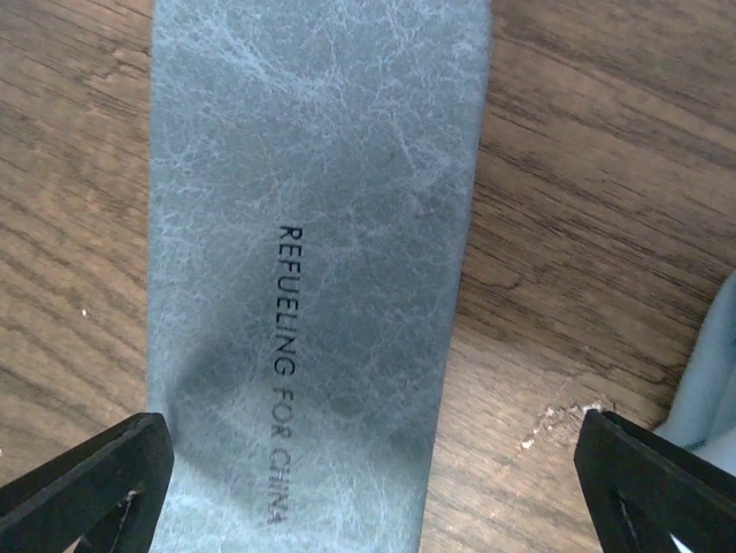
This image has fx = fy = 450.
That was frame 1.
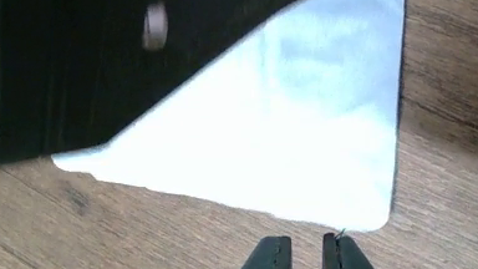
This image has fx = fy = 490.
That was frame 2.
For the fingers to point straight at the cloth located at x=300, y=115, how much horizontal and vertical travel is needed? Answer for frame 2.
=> Left by 0.1 centimeters, up by 0.3 centimeters
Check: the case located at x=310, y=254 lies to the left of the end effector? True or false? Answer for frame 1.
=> True
